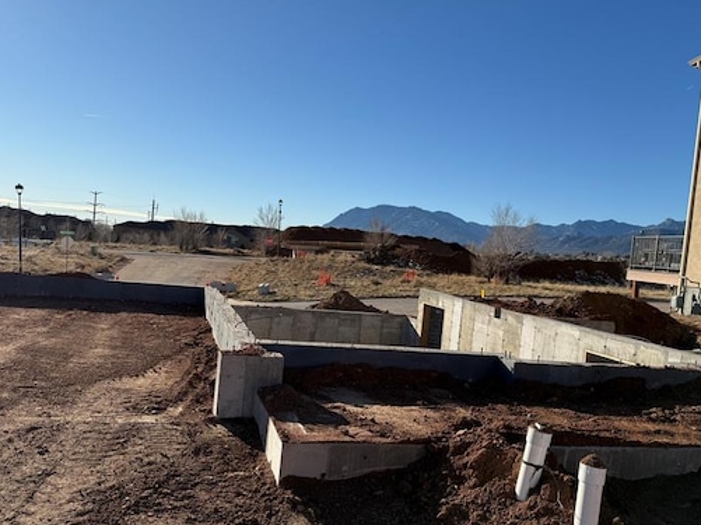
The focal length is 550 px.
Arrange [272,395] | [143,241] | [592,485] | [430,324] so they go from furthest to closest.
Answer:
[143,241] > [430,324] > [272,395] > [592,485]

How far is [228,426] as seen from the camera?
545cm

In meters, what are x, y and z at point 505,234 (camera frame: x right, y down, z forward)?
(10.09, -1.80, 36.18)

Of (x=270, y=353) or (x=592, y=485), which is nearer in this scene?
(x=592, y=485)

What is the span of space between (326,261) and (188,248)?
31.2 meters

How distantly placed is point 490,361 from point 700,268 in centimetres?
1059

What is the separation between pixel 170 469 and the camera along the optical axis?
438 cm

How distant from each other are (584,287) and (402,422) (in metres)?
35.6

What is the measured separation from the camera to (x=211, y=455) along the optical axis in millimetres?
4730

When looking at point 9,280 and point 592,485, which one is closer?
point 592,485

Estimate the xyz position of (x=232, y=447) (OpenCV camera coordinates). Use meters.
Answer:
(-1.07, 1.68, 4.95)

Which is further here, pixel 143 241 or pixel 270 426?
pixel 143 241

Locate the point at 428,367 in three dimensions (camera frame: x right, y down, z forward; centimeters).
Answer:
(100, 135, 709)

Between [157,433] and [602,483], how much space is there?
379 centimetres

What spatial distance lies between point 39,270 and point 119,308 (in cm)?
1879

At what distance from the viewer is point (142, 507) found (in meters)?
3.79

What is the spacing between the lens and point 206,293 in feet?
42.8

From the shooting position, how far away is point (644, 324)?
13928 millimetres

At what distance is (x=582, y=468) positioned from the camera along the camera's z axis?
3.56 m

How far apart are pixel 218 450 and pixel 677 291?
14828 mm

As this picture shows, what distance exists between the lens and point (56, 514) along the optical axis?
12.0ft

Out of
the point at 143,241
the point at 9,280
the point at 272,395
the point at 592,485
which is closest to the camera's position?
the point at 592,485

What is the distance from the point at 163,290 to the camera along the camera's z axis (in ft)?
46.0
